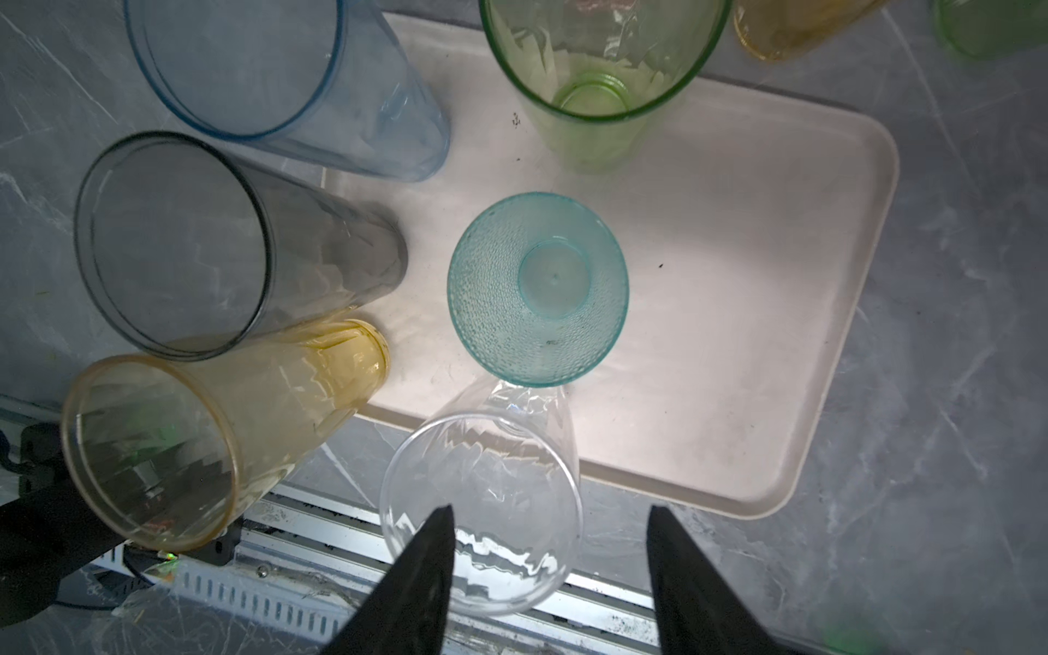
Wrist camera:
- Would the teal tumbler @ x=536, y=276 turn out too wide for fingers spreading to 110 mm?
(1) Yes
(2) No
- 2
- Select right or left: which side of the pale blue tumbler @ x=336, y=80 is the teal tumbler @ x=536, y=276 on in the image?
(1) left
(2) right
- 2
- Which direction in the image, down or up, should the pale blue tumbler @ x=336, y=80 be moved toward the teal tumbler @ x=536, y=276?
(1) down
(2) up
- 1
- Is the teal tumbler @ x=536, y=276 farther from or closer to the camera than the pale tray @ x=744, y=210? State which.
(1) closer
(2) farther
- 1
- hey, in this photo is the pale blue tumbler @ x=336, y=80 on the left or right side of the pale tray @ x=744, y=210?
(1) left
(2) right
- 1
- Which way, up or down in the image, would the pale tray @ x=744, y=210 have to slide to end up at the pale blue tumbler @ x=336, y=80?
(1) down
(2) up
- 2
